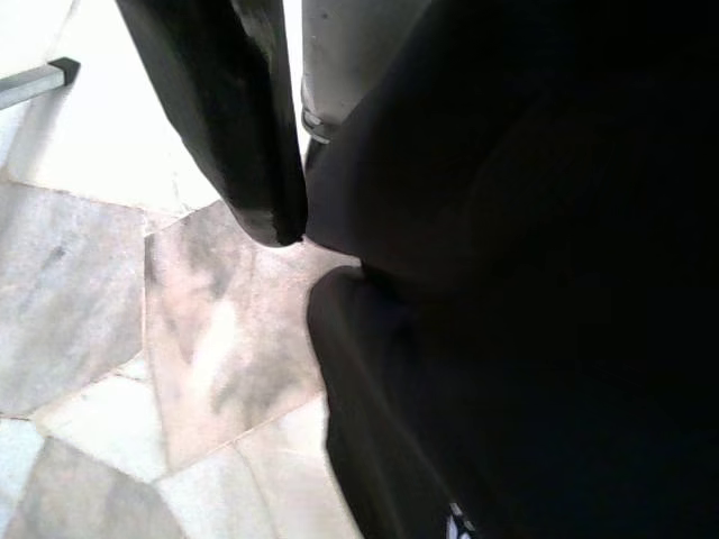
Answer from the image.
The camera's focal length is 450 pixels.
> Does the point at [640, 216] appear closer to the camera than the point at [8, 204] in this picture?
Yes.
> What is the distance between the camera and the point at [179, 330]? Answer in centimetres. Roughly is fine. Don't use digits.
Sixty-three centimetres.
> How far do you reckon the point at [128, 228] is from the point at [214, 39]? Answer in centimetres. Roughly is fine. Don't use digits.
Sixty-four centimetres.
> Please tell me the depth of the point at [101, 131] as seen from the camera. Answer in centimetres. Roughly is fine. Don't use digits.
Sixty-one centimetres.
